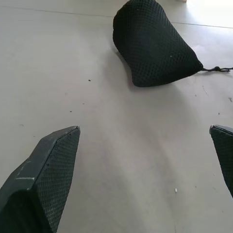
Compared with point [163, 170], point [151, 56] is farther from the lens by 5 cm.
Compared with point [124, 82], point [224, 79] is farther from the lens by 5 cm.
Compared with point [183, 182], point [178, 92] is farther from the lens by 7 cm.
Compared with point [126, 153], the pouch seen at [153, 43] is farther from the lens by 5 cm.
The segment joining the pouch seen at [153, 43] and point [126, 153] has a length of 12 cm.
